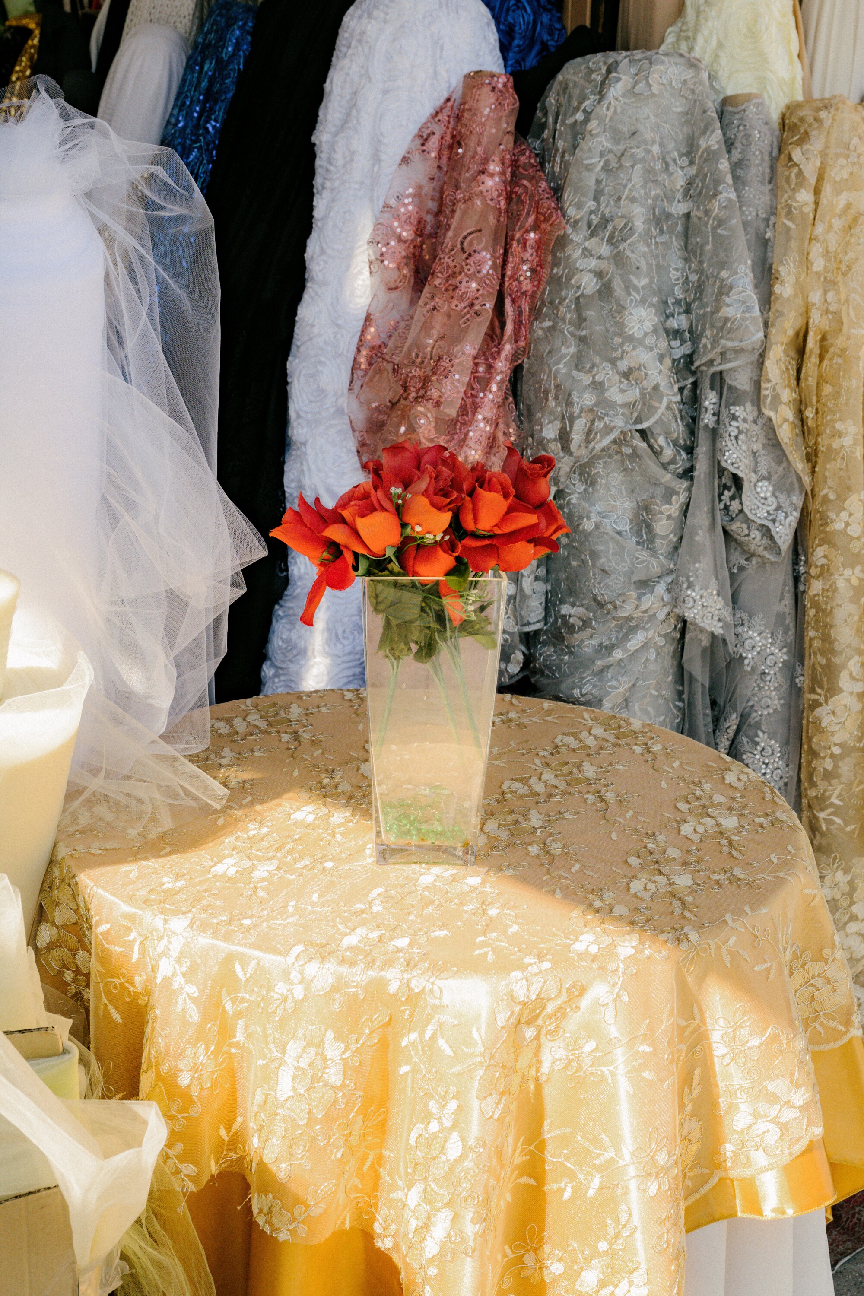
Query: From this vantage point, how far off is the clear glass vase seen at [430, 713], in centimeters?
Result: Maybe 159.7 cm.
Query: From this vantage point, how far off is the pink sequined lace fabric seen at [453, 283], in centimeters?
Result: Maybe 225.9 cm.
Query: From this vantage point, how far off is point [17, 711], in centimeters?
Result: Maybe 153.2 cm.
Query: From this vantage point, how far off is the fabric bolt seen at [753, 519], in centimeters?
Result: Maybe 237.0 cm.
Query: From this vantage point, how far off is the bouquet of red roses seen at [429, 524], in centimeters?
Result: Maybe 150.8 cm.
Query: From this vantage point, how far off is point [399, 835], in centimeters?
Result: Maybe 163.1 cm.
